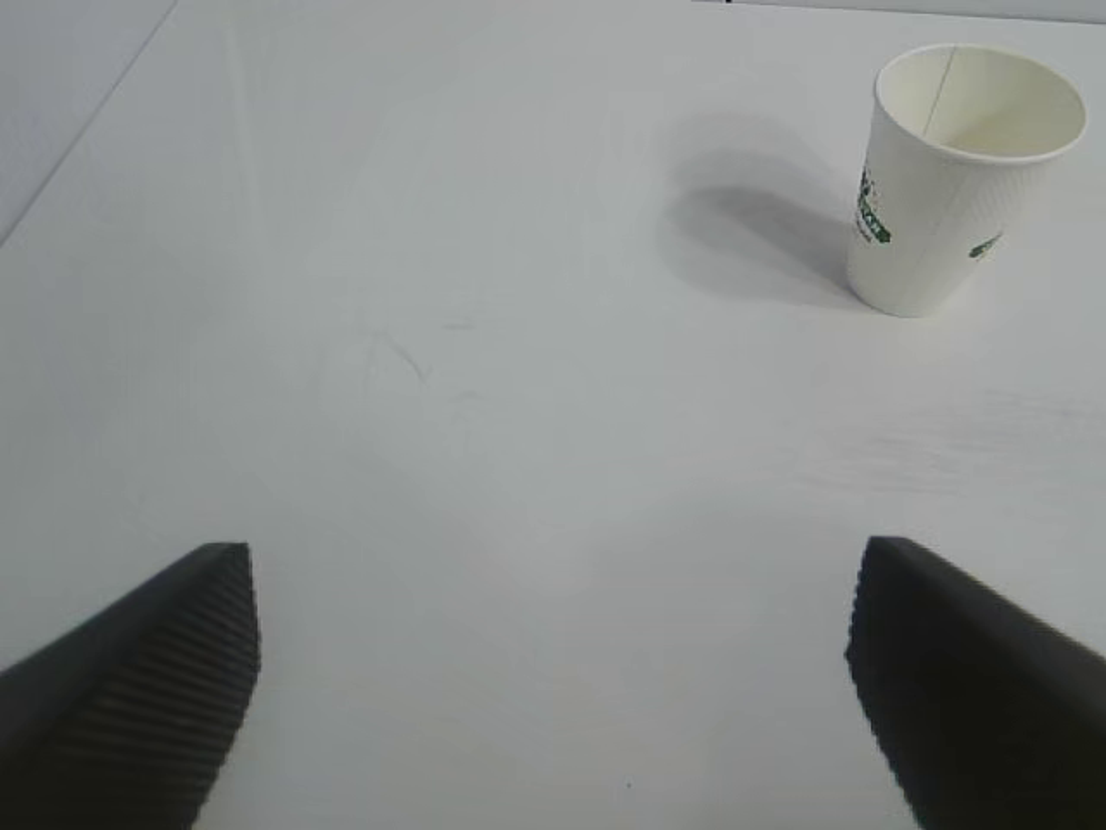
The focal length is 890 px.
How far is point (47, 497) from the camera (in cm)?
42.2
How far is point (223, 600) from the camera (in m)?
0.112
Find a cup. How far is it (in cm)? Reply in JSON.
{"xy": [956, 172], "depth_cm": 39.5}
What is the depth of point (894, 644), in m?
0.113
